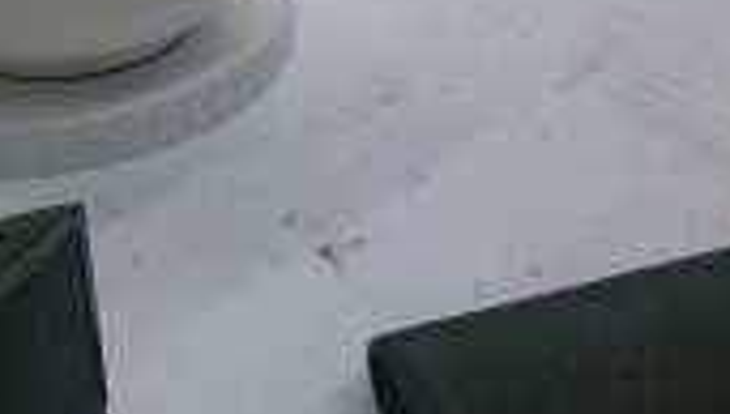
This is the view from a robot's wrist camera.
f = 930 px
The Euclidean distance from the surface at (198, 155) to the surface at (219, 219) measures three centimetres.
When the surface at (219, 219) and the surface at (339, 19) are compared by camera distance, the farther is the surface at (339, 19).
The segment joining the surface at (629, 411) and the surface at (23, 313) has a length of thirteen centimetres.
The segment joining the surface at (339, 330) and the surface at (207, 160) has a length of seven centimetres.
